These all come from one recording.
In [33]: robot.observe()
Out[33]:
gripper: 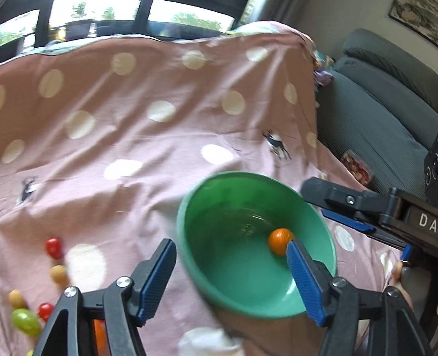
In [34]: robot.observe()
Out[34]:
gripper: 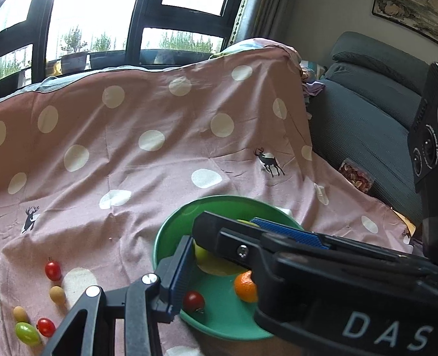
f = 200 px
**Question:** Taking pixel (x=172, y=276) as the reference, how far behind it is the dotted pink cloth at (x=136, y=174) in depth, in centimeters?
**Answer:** 33.0 cm.

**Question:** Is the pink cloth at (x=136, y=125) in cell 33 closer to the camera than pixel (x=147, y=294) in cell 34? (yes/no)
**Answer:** No.

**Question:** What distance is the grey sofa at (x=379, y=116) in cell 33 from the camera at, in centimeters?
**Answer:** 56.0 cm.

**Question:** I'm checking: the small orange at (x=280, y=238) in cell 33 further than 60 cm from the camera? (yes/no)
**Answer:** No.

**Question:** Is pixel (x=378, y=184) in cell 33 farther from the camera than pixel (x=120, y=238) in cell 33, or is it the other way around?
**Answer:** Pixel (x=378, y=184) in cell 33.

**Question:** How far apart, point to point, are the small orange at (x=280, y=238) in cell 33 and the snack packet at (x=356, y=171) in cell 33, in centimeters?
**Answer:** 44.8 cm.

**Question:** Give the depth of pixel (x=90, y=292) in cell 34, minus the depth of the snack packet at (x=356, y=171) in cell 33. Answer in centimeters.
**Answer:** -46.4 cm.

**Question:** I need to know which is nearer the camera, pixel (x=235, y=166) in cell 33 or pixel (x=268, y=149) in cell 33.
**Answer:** Pixel (x=235, y=166) in cell 33.

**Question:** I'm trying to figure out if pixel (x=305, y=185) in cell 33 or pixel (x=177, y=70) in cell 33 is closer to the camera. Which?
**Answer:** Pixel (x=305, y=185) in cell 33.

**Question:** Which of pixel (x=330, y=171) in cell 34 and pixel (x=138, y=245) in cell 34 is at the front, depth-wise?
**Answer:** Pixel (x=138, y=245) in cell 34.

